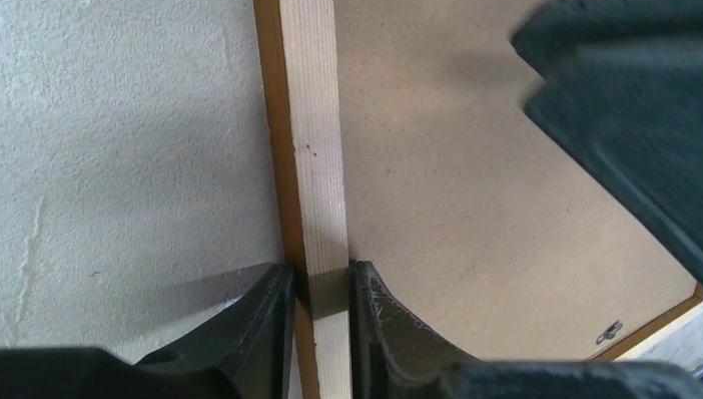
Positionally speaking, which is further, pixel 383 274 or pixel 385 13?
pixel 383 274

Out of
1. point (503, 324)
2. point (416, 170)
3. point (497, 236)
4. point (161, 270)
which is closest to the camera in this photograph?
point (161, 270)

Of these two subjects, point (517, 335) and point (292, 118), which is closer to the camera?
point (292, 118)

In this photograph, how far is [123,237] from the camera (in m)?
0.121

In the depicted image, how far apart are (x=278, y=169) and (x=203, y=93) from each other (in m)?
0.031

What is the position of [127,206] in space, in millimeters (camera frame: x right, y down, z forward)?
(-62, 2, 118)

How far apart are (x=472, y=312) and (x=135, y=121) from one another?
0.541 ft

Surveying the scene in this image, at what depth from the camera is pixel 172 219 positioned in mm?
126

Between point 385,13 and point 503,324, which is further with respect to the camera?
point 503,324

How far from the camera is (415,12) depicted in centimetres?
13.4

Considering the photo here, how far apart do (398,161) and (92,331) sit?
11.0 centimetres

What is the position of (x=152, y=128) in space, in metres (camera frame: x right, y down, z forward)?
(-0.053, -0.019, 0.115)

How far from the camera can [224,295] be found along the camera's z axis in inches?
5.65

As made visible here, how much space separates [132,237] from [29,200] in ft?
0.087

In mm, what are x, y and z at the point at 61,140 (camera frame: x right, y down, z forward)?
(-72, -15, 105)

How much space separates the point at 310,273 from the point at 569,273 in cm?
16.8

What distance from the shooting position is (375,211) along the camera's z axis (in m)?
0.155

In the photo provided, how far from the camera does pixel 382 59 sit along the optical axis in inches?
5.31

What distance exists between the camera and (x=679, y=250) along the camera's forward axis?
71 mm

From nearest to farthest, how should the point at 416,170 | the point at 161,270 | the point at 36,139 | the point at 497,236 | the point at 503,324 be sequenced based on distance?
the point at 36,139 < the point at 161,270 < the point at 416,170 < the point at 497,236 < the point at 503,324

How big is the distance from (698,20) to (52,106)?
0.146m

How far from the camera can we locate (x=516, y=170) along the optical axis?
187 mm

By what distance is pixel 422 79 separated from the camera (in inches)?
5.72
